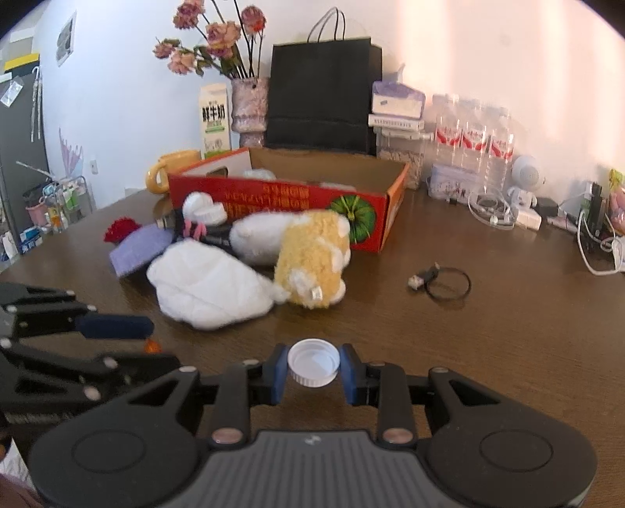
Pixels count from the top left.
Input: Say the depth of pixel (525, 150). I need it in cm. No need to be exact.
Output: 49 cm
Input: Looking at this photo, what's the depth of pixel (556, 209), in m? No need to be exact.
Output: 0.48 m
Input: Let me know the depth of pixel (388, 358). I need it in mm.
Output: 205 mm
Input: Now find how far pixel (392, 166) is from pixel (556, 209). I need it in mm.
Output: 425 mm
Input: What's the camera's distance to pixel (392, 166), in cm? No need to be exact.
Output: 47 cm
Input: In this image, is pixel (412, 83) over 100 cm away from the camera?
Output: No
